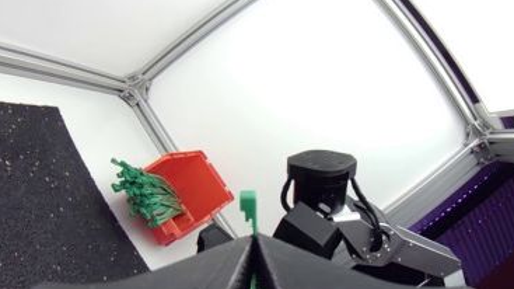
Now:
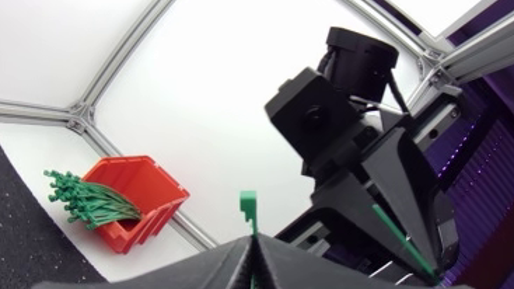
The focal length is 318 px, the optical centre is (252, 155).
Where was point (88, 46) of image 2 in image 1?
[162, 24]
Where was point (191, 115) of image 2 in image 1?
[248, 118]
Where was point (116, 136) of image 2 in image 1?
[168, 117]
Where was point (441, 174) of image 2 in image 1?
[445, 214]
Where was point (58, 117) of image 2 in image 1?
[113, 85]
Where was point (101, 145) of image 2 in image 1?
[151, 122]
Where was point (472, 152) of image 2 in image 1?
[479, 201]
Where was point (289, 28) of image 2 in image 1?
[361, 61]
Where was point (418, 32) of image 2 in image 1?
[475, 102]
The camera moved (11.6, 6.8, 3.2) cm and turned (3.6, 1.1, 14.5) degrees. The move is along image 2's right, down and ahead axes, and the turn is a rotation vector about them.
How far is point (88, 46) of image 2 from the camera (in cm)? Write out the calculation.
Same point in image 1: (162, 24)
Lens distortion: too large to triangulate
Estimated depth ≈ 72.6 cm
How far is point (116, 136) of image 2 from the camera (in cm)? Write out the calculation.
Same point in image 1: (168, 117)
Lens distortion: too large to triangulate
Estimated depth ≈ 86.0 cm
